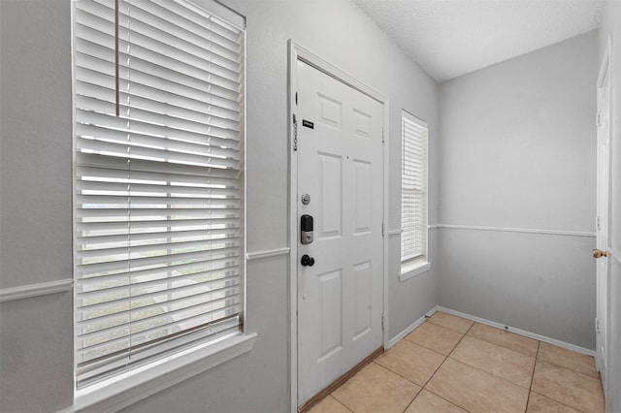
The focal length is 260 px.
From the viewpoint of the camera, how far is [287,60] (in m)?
1.50

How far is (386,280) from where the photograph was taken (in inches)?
90.0

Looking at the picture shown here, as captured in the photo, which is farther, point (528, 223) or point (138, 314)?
point (528, 223)

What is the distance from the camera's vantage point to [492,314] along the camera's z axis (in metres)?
2.79

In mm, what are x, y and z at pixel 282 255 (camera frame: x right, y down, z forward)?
(-159, 281, 1486)

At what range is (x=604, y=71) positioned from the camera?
181 cm

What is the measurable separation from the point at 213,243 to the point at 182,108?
62 centimetres

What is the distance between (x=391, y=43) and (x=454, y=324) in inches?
115

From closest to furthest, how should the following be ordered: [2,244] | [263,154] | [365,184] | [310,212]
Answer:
[2,244] < [263,154] < [310,212] < [365,184]

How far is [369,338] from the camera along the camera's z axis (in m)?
2.12

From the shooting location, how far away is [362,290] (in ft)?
6.76

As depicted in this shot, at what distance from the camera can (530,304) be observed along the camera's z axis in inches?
101

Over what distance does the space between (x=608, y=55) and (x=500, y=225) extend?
1.61 meters

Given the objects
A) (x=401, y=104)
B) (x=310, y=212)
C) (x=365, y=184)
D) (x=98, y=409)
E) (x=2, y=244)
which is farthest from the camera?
(x=401, y=104)

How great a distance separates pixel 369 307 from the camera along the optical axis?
2.12 metres

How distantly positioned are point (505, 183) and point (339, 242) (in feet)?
6.79

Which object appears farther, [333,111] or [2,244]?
[333,111]

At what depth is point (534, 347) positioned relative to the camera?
2.37 metres

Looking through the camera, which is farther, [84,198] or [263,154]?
[263,154]

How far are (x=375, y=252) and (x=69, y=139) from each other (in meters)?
1.99

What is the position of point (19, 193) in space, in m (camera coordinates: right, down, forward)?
(-0.88, -0.04, 0.78)

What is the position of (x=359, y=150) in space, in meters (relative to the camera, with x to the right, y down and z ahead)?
(0.38, -0.43, 2.01)

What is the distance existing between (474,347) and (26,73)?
3294 millimetres
